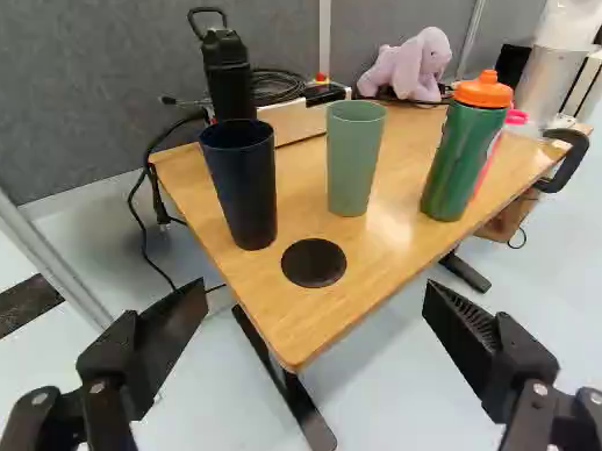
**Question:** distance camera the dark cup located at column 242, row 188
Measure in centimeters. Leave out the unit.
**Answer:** 33.6

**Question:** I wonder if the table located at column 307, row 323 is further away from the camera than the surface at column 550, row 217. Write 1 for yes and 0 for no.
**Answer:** 0

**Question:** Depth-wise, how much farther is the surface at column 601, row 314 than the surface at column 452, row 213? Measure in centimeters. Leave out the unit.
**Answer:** 58.8

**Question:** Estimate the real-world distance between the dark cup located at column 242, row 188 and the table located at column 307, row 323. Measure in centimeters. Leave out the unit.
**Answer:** 17.6

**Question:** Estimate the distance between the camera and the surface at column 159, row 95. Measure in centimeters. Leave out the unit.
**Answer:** 64.5

